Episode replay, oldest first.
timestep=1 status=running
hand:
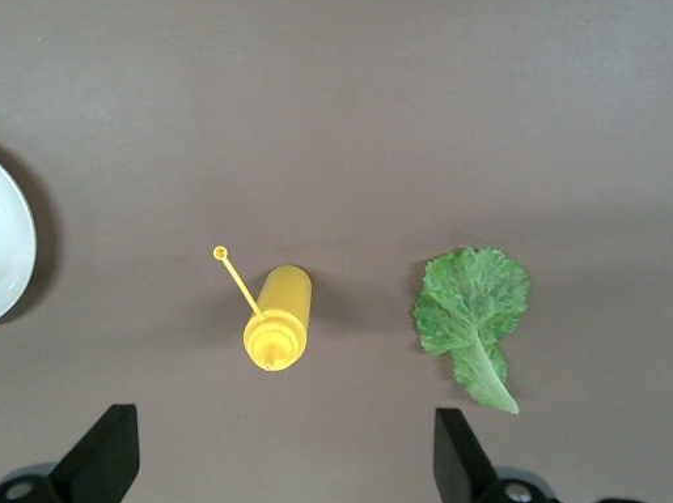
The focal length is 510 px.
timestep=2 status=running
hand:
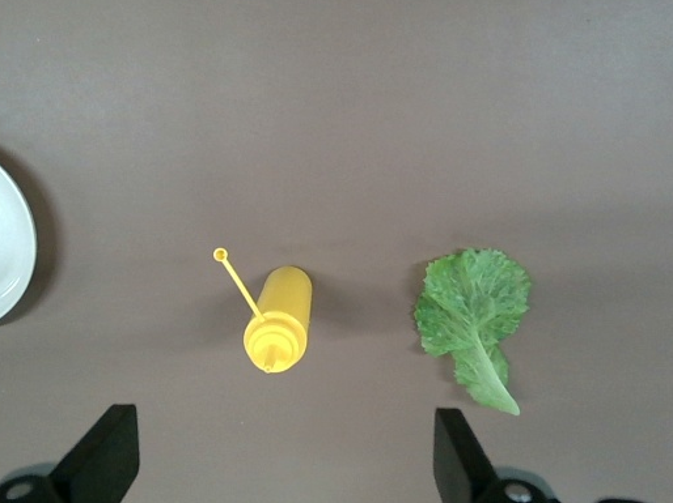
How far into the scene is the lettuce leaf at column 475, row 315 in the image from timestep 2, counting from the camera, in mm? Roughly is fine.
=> Looks like 500 millimeters.
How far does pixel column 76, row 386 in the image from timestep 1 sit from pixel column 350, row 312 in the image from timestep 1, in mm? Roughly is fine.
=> Roughly 303 millimeters.
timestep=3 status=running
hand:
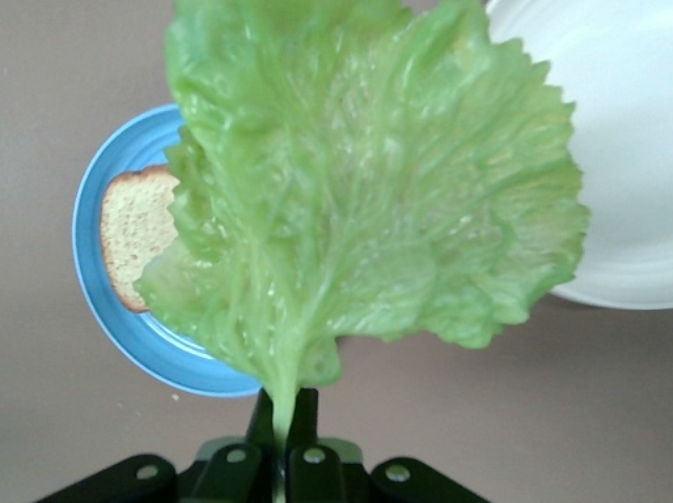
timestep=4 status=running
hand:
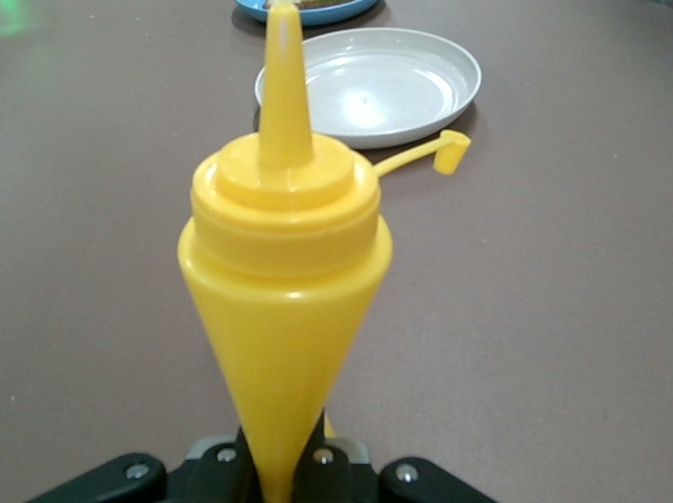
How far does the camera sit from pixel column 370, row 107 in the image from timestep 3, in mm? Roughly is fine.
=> The camera is 120 millimeters from pixel column 370, row 107 in the image from timestep 3.
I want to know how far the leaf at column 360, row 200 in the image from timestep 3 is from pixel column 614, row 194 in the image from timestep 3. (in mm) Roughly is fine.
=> approx 235 millimeters
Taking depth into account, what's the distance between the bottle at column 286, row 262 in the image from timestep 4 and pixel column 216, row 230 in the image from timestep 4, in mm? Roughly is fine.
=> About 13 millimeters.
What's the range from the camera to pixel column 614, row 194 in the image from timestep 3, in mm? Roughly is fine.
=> 296 millimeters.
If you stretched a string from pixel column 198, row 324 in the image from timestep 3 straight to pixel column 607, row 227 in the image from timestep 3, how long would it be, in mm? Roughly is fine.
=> About 257 millimeters apart.
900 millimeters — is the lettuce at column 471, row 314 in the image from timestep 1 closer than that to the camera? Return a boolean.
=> true
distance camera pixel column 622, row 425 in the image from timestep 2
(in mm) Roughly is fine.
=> Somewhere near 557 millimeters.
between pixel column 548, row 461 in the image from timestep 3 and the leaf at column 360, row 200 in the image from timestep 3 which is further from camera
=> My answer is pixel column 548, row 461 in the image from timestep 3.
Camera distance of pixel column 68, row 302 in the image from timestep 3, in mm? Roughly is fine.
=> The camera is 415 millimeters from pixel column 68, row 302 in the image from timestep 3.
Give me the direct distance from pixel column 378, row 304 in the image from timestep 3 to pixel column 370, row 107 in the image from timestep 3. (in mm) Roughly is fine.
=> 50 millimeters
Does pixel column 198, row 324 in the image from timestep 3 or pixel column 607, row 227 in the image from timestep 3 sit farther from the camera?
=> I think pixel column 607, row 227 in the image from timestep 3.
